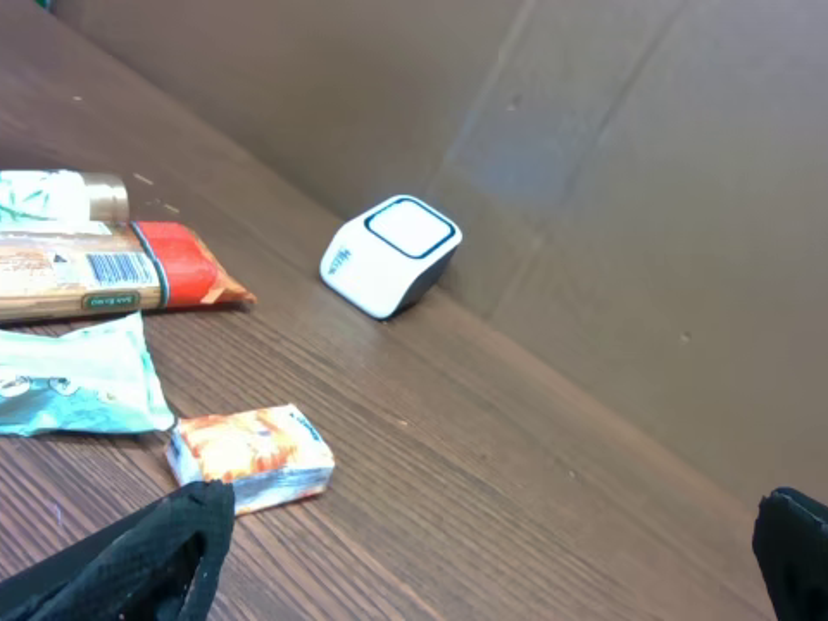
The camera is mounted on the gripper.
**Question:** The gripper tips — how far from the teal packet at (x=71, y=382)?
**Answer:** The gap is 271 millimeters.

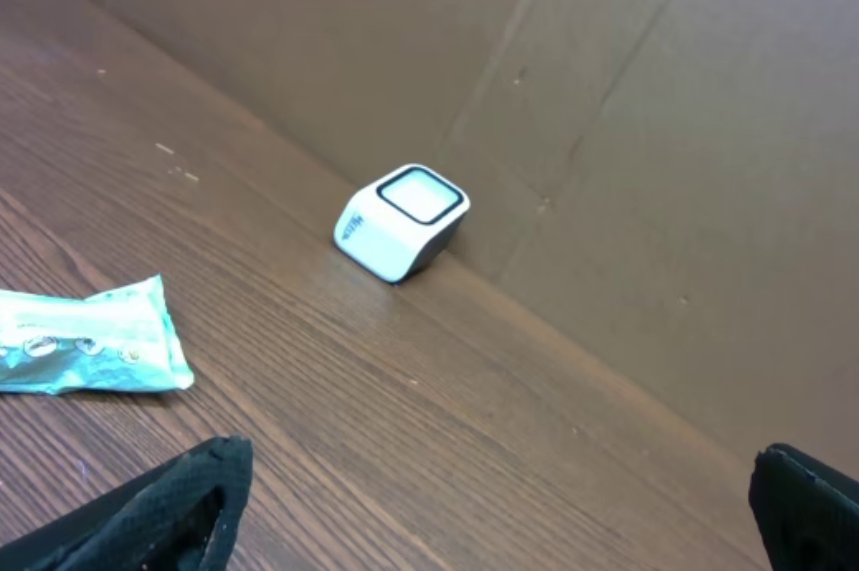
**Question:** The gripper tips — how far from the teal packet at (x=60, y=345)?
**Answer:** The gap is 271 millimeters.

